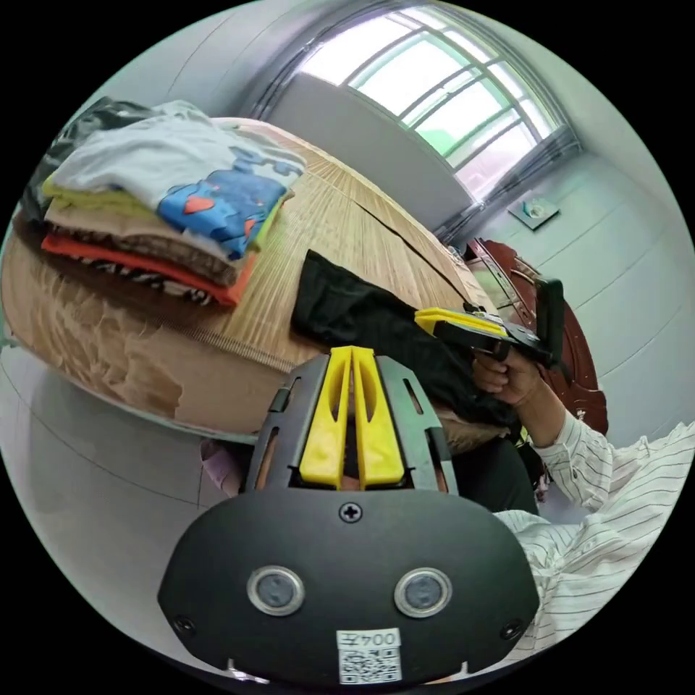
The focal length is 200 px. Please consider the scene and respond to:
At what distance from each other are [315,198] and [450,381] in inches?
29.90

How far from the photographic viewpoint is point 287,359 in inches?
10.76

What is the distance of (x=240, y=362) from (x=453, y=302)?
1.09 metres

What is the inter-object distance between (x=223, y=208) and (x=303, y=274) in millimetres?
200

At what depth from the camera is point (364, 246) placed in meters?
0.64

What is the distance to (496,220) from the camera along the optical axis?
2.13m

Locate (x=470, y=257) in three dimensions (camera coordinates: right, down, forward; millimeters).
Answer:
(1483, -1204, 2143)

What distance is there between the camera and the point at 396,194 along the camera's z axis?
2138mm

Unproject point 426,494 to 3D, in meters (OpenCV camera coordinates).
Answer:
(0.022, 0.041, 0.049)

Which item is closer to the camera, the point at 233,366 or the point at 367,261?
the point at 233,366

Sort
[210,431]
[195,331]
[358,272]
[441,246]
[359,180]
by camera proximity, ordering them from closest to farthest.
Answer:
[195,331], [210,431], [358,272], [359,180], [441,246]

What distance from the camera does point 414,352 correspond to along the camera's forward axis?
1.582 ft

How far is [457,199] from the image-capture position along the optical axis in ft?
6.95

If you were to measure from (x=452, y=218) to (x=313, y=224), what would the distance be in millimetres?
2890

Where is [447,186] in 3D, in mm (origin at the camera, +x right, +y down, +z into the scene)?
(1261, -2212, 1983)

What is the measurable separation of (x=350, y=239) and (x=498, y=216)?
308.3cm

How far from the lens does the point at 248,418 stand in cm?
29.5

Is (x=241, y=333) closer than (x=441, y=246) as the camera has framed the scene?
Yes

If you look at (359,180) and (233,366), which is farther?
(359,180)

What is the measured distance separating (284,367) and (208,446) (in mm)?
642

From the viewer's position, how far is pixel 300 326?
1.009 feet

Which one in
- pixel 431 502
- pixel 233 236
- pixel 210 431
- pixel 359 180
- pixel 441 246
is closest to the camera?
pixel 431 502

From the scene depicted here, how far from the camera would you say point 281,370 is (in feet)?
0.85
